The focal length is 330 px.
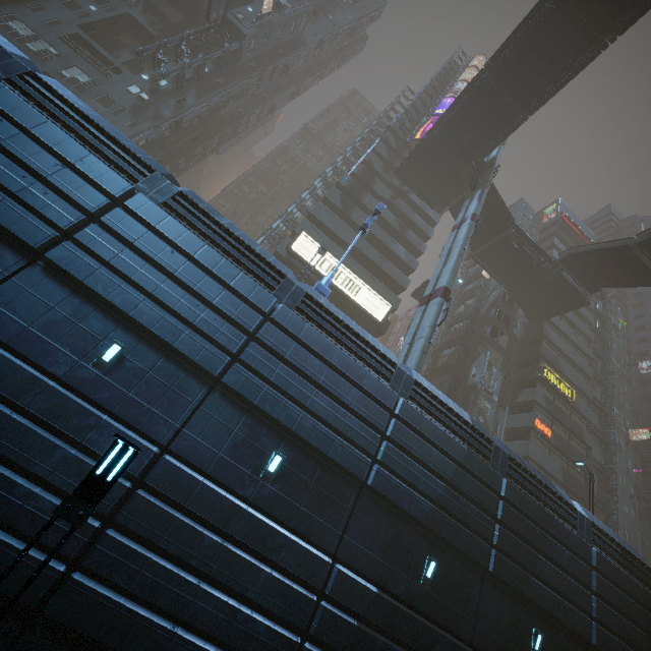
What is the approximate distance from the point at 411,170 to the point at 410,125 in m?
13.5

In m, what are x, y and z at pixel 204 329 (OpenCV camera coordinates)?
(-3.82, 0.11, 10.30)

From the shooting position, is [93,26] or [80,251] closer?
[80,251]

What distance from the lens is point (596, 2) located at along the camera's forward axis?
2198cm

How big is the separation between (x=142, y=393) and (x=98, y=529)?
3253mm

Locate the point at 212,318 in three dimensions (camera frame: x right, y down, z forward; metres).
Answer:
(-3.67, -0.21, 10.52)

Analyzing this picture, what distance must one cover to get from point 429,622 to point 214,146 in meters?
48.3

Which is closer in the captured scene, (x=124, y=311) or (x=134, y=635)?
(x=134, y=635)

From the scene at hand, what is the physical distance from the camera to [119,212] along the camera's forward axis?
1035cm

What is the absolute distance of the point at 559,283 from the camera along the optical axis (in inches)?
1344

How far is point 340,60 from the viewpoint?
6059 centimetres

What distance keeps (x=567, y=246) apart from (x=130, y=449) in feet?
201

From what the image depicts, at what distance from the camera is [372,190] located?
1404 inches

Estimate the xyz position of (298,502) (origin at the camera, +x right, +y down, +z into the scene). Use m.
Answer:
(-0.83, 5.44, 9.98)

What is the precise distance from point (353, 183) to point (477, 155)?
40.1 ft

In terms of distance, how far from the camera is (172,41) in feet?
98.8

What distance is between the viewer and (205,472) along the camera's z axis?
9203mm

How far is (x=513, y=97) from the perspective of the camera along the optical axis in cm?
2744

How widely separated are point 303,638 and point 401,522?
4.38m

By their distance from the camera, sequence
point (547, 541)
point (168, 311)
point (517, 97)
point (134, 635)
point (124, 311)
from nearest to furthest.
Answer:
point (134, 635) → point (124, 311) → point (168, 311) → point (547, 541) → point (517, 97)

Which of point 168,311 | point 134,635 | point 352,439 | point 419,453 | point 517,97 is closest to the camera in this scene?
point 134,635

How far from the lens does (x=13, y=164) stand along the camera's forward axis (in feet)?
31.0

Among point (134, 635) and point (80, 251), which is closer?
point (134, 635)
